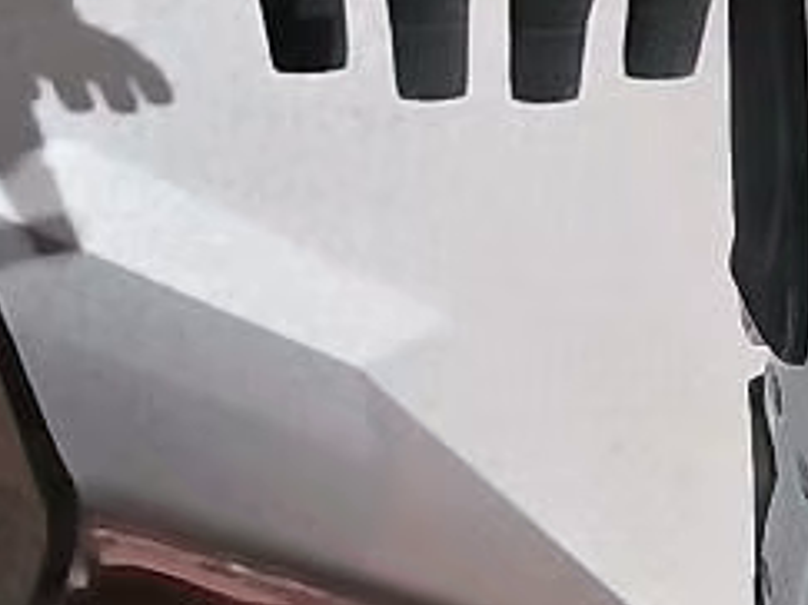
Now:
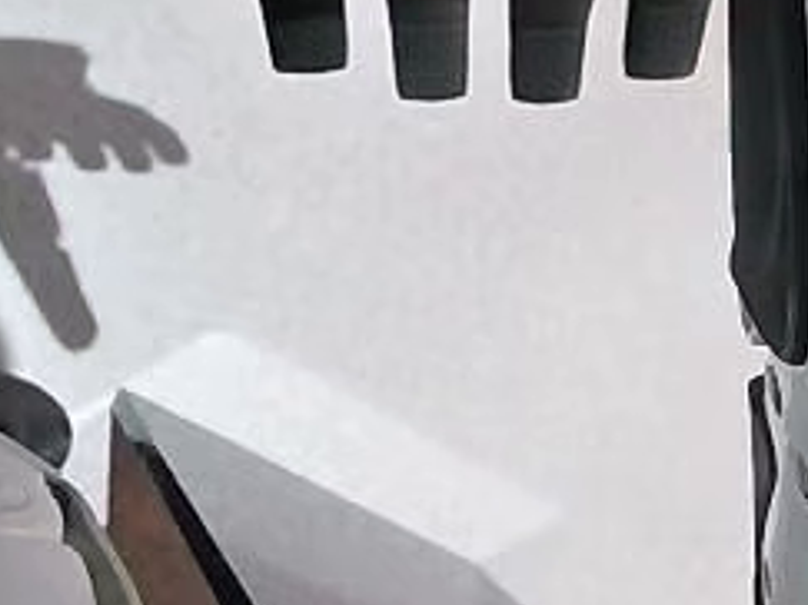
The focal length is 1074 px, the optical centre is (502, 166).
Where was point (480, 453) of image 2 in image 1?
[360, 258]
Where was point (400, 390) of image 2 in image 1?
[271, 195]
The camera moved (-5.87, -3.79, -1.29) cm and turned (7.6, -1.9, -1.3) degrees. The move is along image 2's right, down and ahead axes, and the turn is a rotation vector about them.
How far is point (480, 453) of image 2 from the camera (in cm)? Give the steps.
Same point in image 1: (360, 258)
Lens distortion: small
With the camera's turn undone = (360, 258) rotated by (-7.6, 1.9, 1.3) degrees = (390, 400)
Parallax in x = 390 - 480 = -90 px
Pixels from centre = 390 - 502 = -112 px
Depth = (focal length * move right - pixels from centre * move ahead) / parallax = (1074 * (-5.87) - (-112) * (-1.29)) / (-90) = (-6304.38 - 144.48) / (-90) = -6448.86 / (-90) = 71.7 cm
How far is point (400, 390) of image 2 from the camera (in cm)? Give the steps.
Same point in image 1: (271, 195)
Lens distortion: small
With the camera's turn undone = (271, 195) rotated by (-7.6, 1.9, 1.3) degrees = (303, 333)
Parallax in x = 303 - 400 = -97 px
Pixels from centre = 303 - 502 = -199 px
Depth = (focal length * move right - pixels from centre * move ahead) / parallax = (1074 * (-5.87) - (-199) * (-1.29)) / (-97) = (-6304.38 - 256.71) / (-97) = -6561.09 / (-97) = 67.6 cm
